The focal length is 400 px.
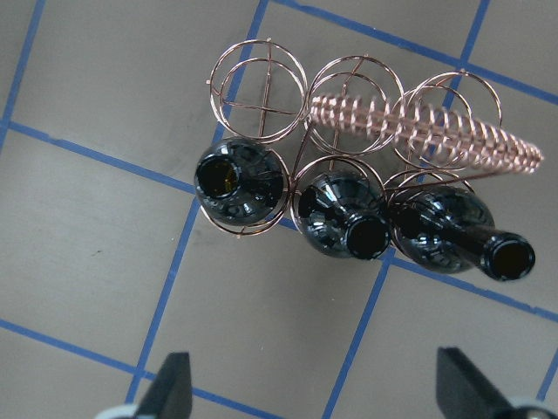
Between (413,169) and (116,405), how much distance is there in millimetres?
466

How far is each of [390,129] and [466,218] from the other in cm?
16.2

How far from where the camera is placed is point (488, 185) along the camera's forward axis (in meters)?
0.47

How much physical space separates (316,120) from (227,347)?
1.308ft

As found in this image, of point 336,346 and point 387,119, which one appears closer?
point 387,119

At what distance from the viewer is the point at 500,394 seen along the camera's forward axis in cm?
11.3

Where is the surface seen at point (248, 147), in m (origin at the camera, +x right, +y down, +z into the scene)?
(-0.027, -0.045, 0.306)

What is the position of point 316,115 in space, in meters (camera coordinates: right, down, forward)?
(0.013, -0.037, 0.163)

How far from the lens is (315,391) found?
19.53 inches

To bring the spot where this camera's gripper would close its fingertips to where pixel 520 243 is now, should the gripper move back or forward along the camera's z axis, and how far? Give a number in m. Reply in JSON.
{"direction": "forward", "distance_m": 0.065}

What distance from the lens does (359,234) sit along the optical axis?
0.24 metres

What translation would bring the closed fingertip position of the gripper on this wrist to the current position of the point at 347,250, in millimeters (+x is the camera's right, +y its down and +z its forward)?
(27, -34, 84)

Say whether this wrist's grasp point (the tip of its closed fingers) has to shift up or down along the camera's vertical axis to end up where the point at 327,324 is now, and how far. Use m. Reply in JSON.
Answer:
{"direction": "down", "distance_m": 0.082}

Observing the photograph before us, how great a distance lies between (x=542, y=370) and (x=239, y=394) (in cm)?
37.2

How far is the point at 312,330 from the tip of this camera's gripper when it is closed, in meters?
0.34

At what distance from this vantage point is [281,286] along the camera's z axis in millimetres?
484

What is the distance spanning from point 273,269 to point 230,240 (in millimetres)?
62

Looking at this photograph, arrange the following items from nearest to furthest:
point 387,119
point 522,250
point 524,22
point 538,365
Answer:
point 387,119, point 522,250, point 524,22, point 538,365

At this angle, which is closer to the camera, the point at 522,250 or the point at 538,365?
the point at 522,250

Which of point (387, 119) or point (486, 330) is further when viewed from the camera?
point (486, 330)

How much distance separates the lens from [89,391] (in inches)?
19.85

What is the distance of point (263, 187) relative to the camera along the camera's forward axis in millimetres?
302

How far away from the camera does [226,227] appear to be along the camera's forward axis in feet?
1.57

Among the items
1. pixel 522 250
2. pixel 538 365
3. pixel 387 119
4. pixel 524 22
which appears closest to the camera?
pixel 387 119

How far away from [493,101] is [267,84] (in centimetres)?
25.8

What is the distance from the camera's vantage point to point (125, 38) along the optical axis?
46.2cm

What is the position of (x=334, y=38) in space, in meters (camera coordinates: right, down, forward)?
(0.057, -0.190, 0.456)
